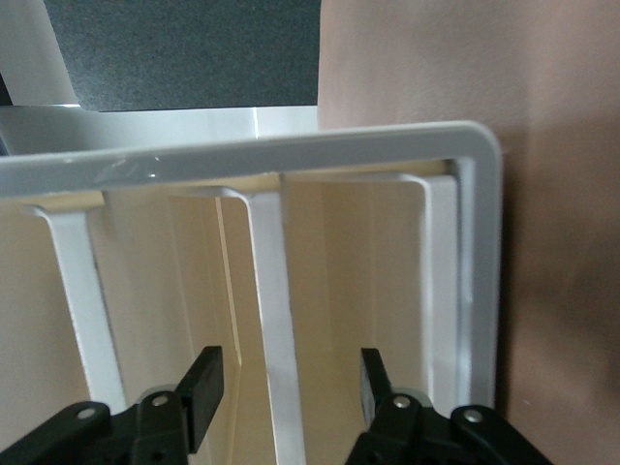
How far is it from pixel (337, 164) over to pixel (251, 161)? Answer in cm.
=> 2.9 centimetres
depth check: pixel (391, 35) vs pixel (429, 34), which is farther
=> pixel (391, 35)
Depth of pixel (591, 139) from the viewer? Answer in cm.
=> 10.7 centimetres
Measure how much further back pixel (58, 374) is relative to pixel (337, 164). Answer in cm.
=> 8.0 centimetres
